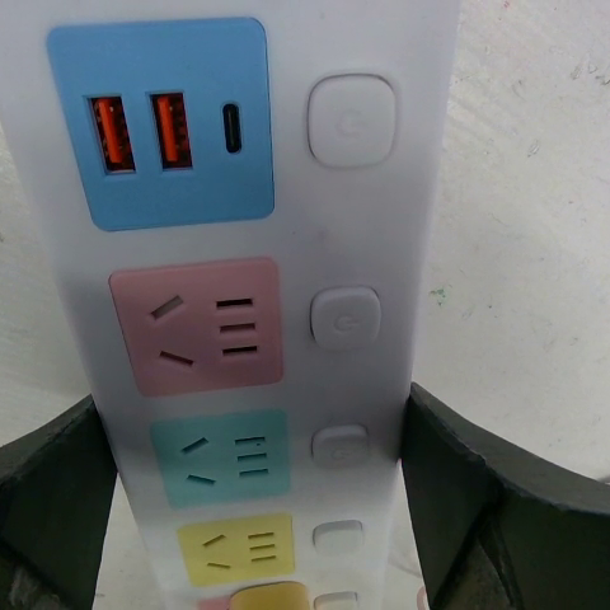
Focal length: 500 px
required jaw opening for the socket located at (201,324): 3 cm
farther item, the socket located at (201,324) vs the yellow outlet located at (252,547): The yellow outlet
